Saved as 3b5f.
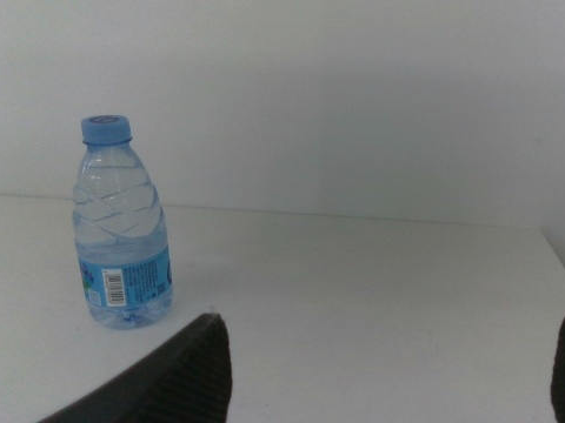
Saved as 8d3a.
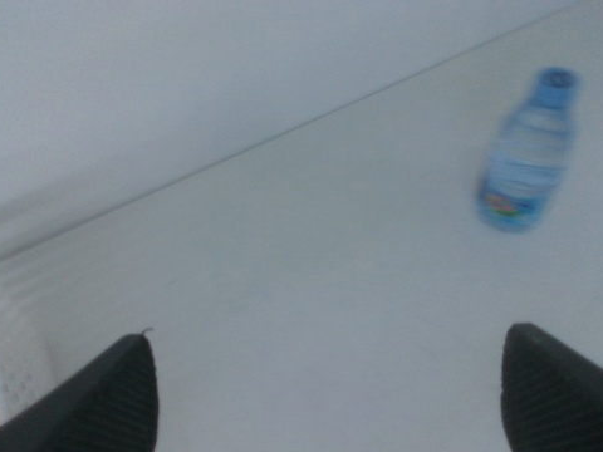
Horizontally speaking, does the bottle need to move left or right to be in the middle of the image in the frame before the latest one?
right

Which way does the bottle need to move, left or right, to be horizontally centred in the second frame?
left

